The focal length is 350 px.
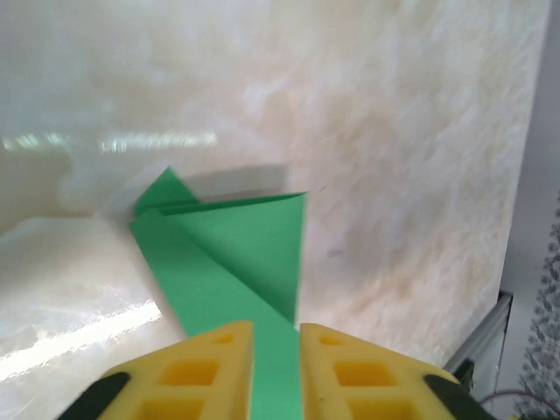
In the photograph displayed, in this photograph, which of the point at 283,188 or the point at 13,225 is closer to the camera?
the point at 13,225

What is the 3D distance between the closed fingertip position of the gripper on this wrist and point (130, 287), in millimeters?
62

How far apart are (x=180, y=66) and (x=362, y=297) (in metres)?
0.191

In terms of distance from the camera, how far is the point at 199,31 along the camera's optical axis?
12.3cm

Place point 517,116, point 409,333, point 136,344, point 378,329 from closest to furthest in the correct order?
point 136,344
point 378,329
point 409,333
point 517,116

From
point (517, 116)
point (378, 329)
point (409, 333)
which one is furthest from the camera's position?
point (517, 116)

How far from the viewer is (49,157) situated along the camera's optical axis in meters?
0.100

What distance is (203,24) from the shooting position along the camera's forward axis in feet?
0.407

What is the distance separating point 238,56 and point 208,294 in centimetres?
9.6

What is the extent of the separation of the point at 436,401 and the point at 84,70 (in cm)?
12.0

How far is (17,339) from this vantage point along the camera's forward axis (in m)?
0.103

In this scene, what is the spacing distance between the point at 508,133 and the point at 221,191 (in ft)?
1.384

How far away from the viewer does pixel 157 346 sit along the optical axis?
0.137 metres

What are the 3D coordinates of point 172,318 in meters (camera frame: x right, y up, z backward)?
(-0.041, -0.043, -0.140)

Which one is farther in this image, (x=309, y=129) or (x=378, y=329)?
(x=378, y=329)

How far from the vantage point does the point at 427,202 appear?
288 millimetres

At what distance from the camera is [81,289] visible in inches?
4.45

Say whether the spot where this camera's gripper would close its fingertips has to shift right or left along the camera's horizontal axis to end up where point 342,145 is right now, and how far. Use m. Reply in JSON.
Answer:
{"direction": "right", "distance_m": 0.038}

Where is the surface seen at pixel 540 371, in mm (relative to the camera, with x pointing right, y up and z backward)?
(489, -292, -627)

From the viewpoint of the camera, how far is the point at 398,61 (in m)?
0.217

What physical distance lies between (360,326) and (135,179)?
19.6 centimetres

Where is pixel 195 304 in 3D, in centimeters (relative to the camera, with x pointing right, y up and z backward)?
(-3.2, -3.7, -13.9)

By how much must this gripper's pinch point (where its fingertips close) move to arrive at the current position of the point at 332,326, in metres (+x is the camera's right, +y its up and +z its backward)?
(0.037, -0.040, -0.130)

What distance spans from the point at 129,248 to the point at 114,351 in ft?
0.128

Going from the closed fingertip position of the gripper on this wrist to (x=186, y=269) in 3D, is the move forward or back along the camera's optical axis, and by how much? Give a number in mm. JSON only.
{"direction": "forward", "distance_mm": 36}

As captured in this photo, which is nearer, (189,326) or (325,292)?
(189,326)

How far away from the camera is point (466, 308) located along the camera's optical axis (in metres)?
0.437
